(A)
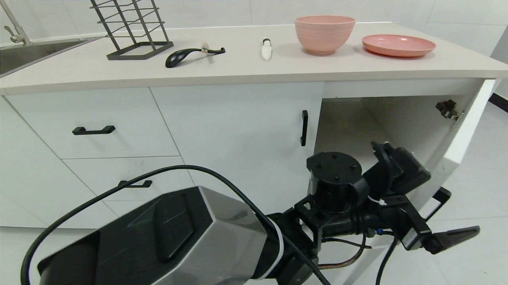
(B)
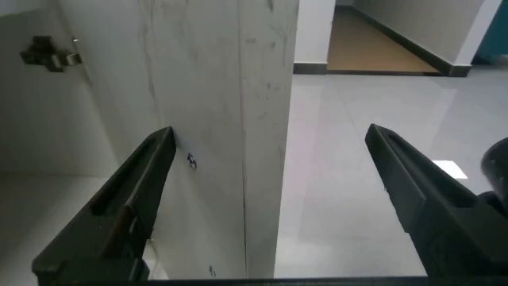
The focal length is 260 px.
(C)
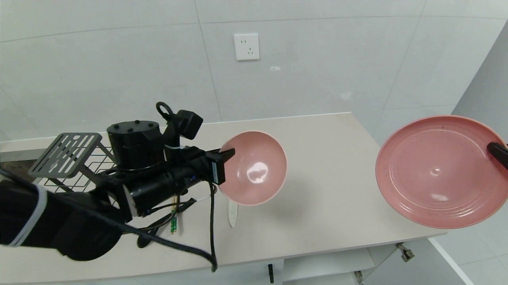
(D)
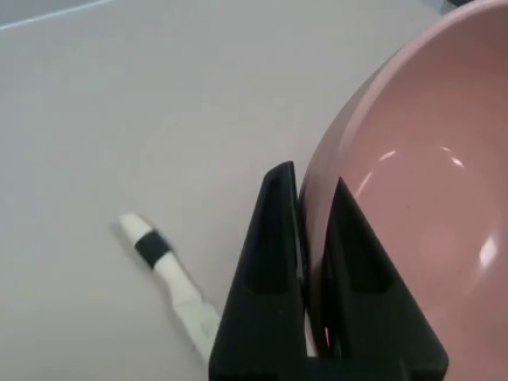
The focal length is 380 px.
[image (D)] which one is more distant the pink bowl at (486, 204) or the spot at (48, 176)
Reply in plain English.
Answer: Seen from the camera, of the pink bowl at (486, 204) and the spot at (48, 176) the further one is the spot at (48, 176).
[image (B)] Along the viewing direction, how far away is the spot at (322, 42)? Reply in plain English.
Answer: The spot at (322, 42) has a depth from the camera of 1.50 m.
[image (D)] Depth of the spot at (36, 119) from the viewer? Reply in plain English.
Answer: The depth at the spot at (36, 119) is 0.40 m.
